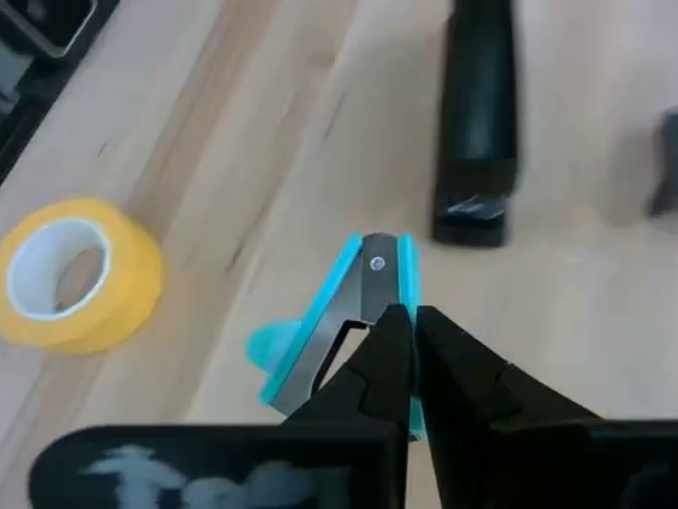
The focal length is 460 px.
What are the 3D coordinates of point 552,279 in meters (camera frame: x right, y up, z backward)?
(0.086, -0.010, -0.178)

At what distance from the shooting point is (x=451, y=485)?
7.5 cm

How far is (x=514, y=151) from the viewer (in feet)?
0.474

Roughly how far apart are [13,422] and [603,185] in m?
0.263

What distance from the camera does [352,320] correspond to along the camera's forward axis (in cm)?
10.3

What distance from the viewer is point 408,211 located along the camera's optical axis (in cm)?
19.9

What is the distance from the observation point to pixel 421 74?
0.735 ft

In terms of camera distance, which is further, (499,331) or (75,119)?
(75,119)

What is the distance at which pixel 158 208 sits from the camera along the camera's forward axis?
22.2 cm

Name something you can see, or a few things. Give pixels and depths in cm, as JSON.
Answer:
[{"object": "teal stapler remover", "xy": [335, 324], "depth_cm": 10.4}]

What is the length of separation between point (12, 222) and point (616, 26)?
311 millimetres

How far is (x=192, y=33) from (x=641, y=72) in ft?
0.764

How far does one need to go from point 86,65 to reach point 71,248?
0.115 meters

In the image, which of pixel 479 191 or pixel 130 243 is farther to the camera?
pixel 130 243

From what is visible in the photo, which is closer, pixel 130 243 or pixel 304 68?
pixel 130 243

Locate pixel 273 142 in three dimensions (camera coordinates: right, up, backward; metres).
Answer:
(-0.031, 0.054, -0.225)

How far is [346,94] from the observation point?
0.746 ft

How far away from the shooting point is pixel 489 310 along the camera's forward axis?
17.8cm
